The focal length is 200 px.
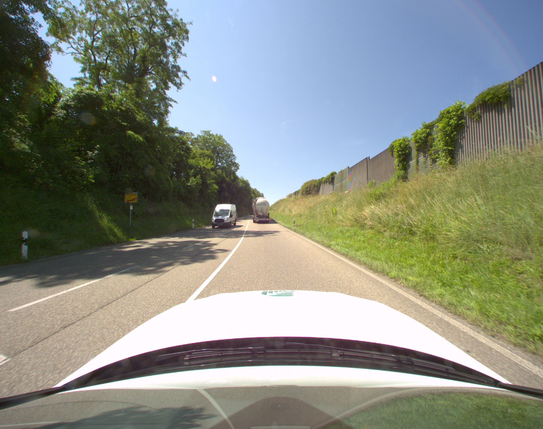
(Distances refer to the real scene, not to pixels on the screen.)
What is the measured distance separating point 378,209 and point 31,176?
17.4 meters

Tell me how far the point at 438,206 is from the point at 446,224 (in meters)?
1.69

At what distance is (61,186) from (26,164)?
1799mm

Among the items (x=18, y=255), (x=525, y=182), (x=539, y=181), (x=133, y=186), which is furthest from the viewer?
(x=133, y=186)

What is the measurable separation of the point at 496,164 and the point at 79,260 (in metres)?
15.6

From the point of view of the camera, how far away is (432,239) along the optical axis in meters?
6.51

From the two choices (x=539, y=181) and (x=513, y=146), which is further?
(x=513, y=146)

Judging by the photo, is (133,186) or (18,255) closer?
(18,255)

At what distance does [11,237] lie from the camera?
7903mm

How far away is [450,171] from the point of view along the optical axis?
8313 mm

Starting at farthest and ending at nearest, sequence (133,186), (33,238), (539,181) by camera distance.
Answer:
(133,186)
(33,238)
(539,181)

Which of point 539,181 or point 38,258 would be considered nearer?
point 539,181

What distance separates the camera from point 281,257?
7.17 meters

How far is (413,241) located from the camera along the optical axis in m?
7.00

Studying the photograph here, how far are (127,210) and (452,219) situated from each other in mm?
18928

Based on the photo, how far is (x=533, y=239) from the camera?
423 cm

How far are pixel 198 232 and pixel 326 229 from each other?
11.4m

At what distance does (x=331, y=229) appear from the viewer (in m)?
14.3

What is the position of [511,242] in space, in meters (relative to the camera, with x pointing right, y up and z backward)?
(5.30, -0.64, -4.57)

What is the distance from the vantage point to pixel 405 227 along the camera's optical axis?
7.77 meters

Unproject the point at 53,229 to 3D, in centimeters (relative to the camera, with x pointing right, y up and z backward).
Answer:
(-1024, -72, -939)

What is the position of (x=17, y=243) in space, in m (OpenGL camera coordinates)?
(-10.04, -1.15, -7.91)

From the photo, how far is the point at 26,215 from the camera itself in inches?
351
